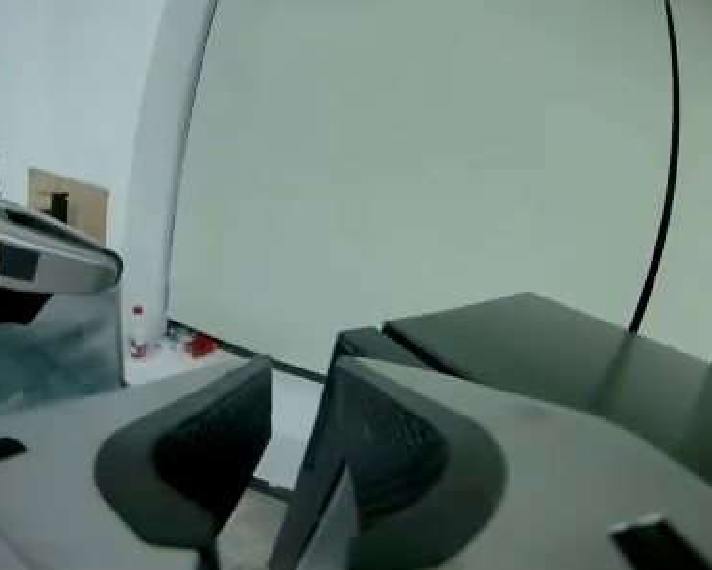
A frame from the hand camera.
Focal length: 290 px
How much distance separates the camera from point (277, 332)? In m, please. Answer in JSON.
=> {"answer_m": 1.02}
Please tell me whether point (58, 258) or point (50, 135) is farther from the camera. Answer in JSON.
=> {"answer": "point (50, 135)"}
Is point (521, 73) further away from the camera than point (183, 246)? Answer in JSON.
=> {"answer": false}
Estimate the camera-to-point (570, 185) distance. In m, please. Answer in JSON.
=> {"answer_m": 0.79}
